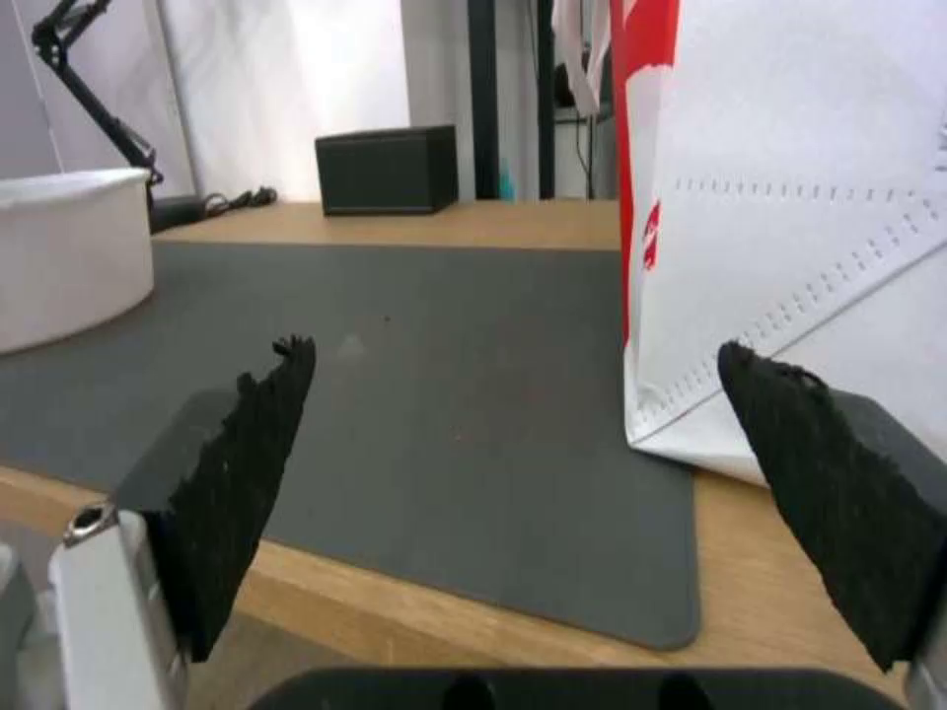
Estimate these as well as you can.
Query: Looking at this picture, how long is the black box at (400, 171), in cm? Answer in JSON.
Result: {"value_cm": 23}
